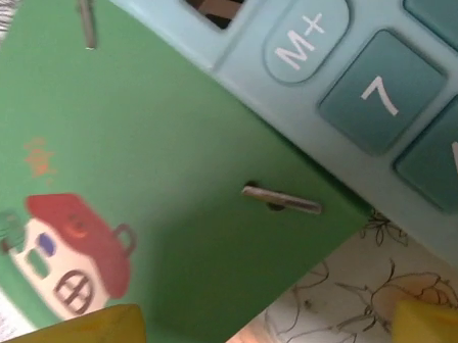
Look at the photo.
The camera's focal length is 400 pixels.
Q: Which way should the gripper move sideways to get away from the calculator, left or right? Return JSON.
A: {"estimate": "left"}
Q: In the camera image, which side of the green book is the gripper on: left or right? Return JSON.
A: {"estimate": "right"}
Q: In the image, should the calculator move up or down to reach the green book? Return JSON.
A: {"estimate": "down"}
